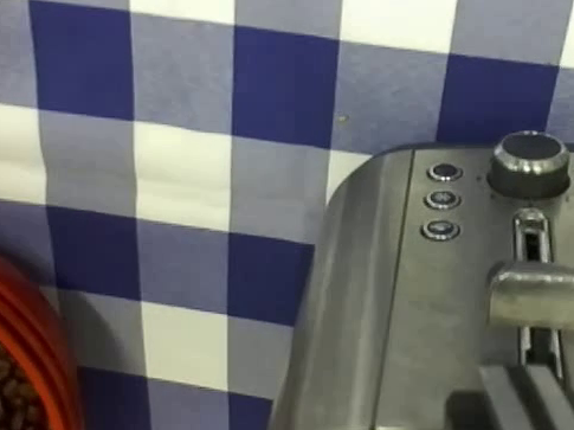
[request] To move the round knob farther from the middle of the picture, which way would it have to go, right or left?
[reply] Right.
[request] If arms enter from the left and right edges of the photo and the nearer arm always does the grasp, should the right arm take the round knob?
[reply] Yes.
